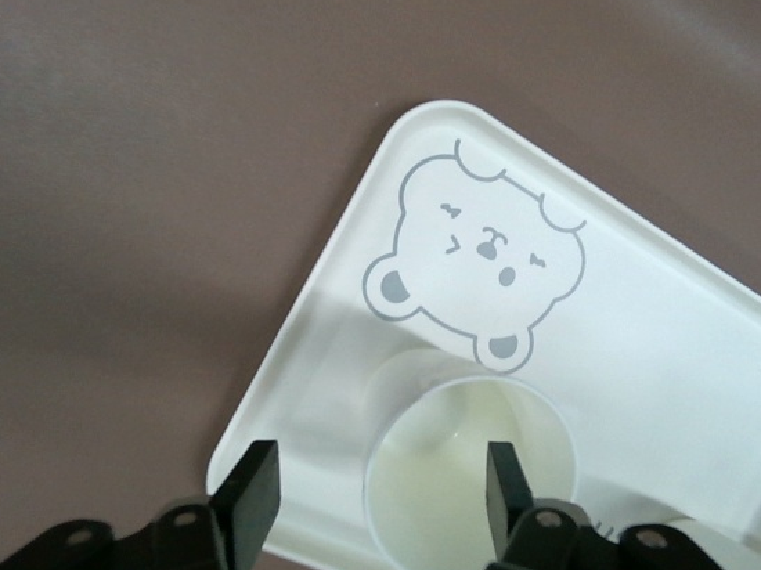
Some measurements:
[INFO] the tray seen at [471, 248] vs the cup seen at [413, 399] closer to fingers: cup
